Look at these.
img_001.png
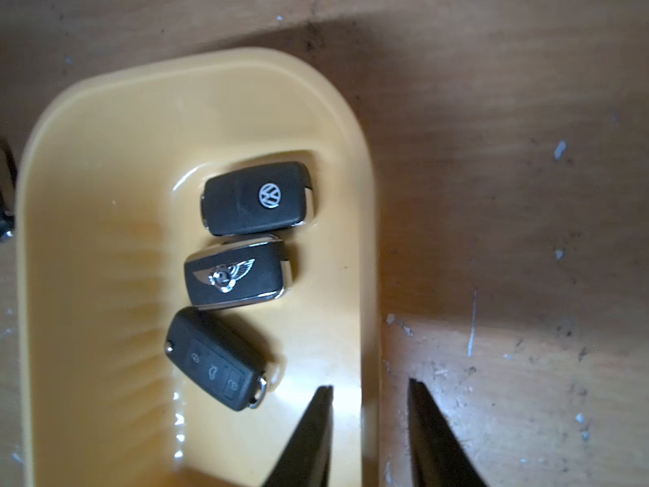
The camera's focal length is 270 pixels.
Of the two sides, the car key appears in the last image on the left.
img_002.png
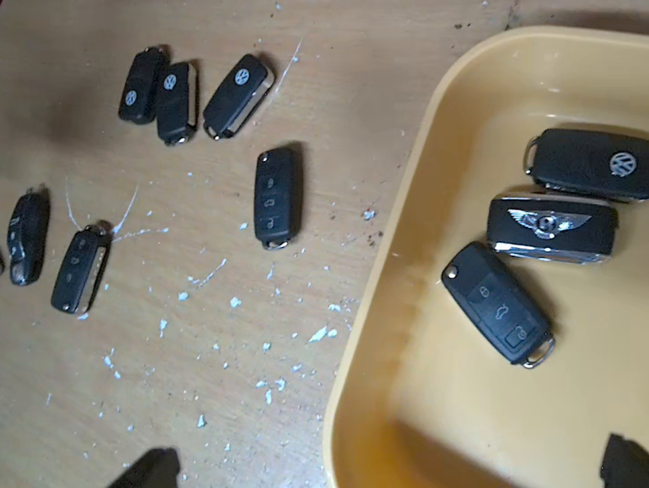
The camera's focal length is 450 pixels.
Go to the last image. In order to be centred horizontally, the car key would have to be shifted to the left.
